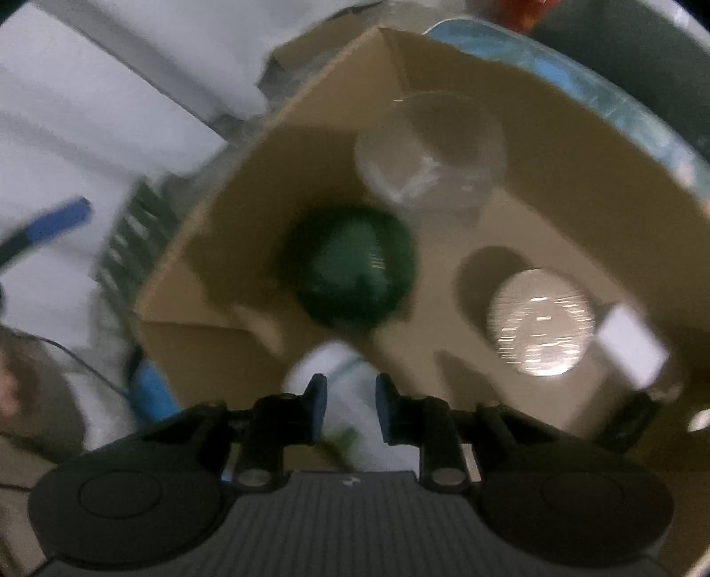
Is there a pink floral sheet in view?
No.

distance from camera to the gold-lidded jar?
Approx. 160 millimeters.

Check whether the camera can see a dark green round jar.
Yes.

